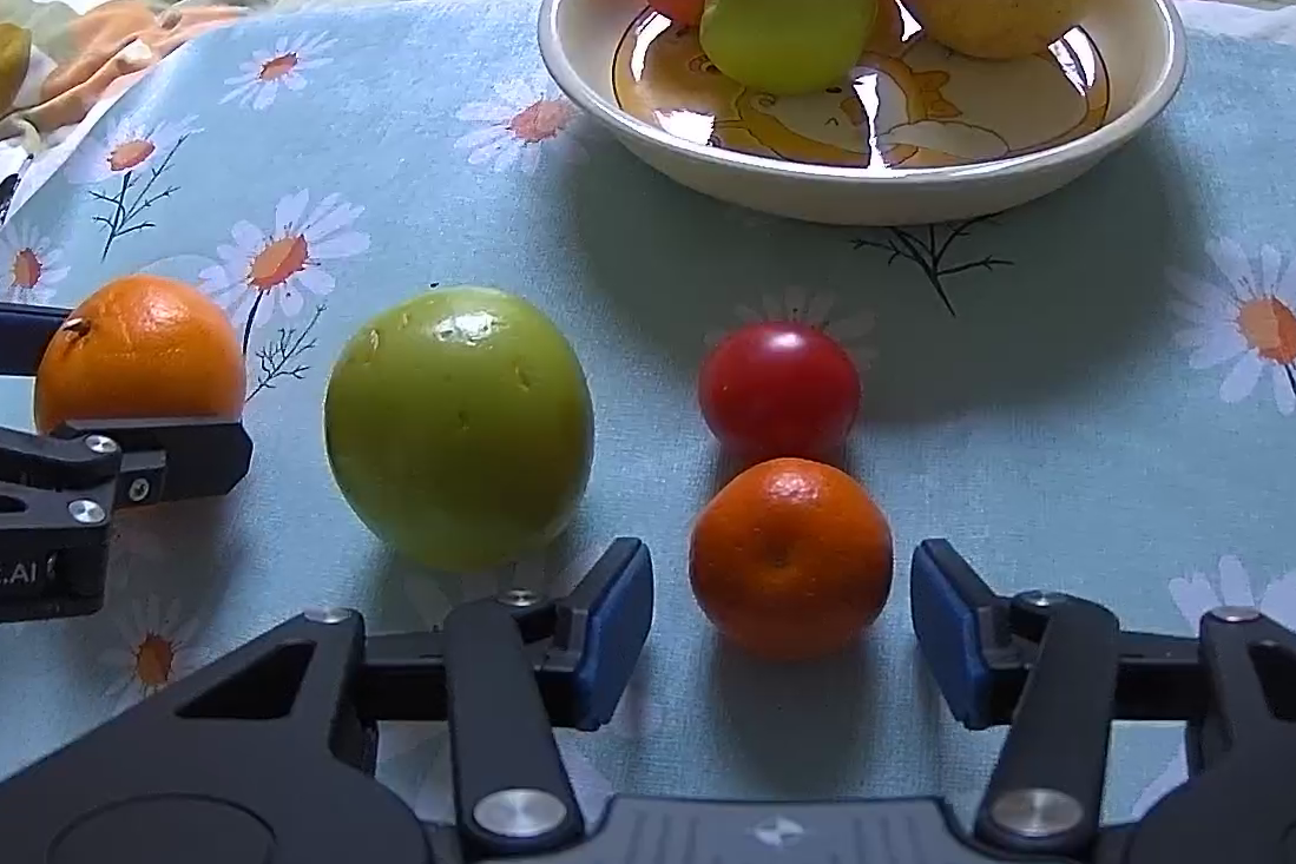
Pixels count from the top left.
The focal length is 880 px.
In image terms, which way, right or left, should the gripper shift to go from the tangerine at pixel (794, 553) over to the green apple at pixel (459, 409)?
Left.
If the tangerine at pixel (794, 553) and the green apple at pixel (459, 409) swapped places, which way would the tangerine at pixel (794, 553) have to move across the image, left or right?
Left.
